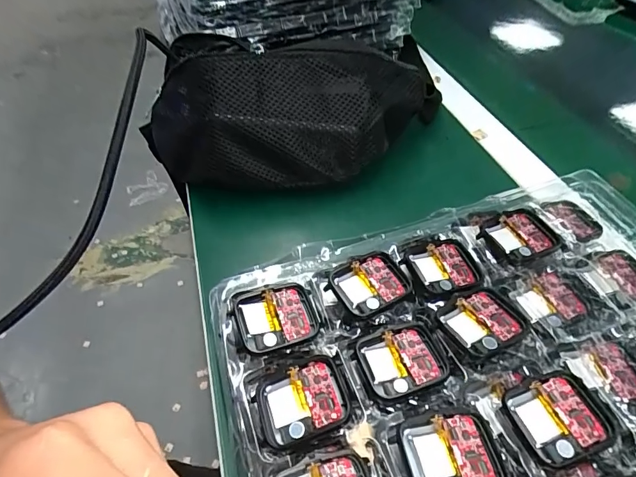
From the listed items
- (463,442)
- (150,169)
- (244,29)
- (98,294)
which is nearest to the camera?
(463,442)

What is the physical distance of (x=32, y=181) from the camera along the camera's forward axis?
56.53 inches

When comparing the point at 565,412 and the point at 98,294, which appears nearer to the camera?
the point at 565,412

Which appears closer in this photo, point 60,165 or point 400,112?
point 400,112

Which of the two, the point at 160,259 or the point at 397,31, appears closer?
the point at 397,31

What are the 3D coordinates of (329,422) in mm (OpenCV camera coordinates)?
(6, 87, 191)

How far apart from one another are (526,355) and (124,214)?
4.461ft

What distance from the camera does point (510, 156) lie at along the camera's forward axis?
0.556 m

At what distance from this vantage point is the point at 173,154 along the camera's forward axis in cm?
38.1

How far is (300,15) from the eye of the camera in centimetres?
44.9

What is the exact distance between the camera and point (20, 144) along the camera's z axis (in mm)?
1503

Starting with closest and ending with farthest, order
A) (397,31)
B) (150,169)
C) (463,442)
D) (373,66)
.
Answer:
(463,442)
(373,66)
(397,31)
(150,169)

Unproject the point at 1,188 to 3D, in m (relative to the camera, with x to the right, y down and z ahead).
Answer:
(-1.117, -0.177, 1.428)

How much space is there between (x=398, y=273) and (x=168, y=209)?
1206 mm

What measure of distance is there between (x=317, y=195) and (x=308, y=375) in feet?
0.627

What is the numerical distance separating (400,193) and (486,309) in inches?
6.51

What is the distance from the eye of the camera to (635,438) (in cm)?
19.1

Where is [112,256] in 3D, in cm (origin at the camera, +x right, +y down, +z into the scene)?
(-61.9, 5.5, 122.0)

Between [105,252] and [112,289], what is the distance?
5.18 inches

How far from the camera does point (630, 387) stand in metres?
0.213

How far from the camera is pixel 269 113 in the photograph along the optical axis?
0.332 m

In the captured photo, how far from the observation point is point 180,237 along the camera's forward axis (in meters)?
1.260

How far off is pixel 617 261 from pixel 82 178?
1.560 metres
